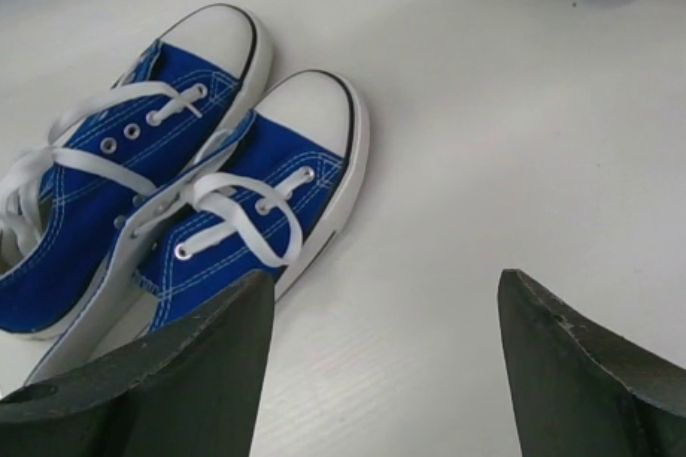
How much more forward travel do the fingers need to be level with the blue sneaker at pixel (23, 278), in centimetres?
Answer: roughly 8.8cm
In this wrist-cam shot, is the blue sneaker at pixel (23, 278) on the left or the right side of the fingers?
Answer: left
